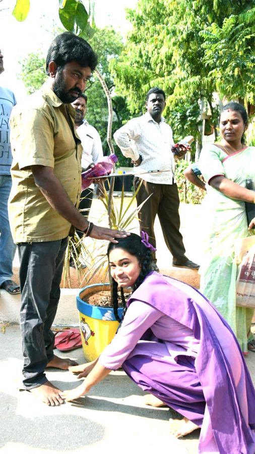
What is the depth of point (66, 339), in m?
3.039
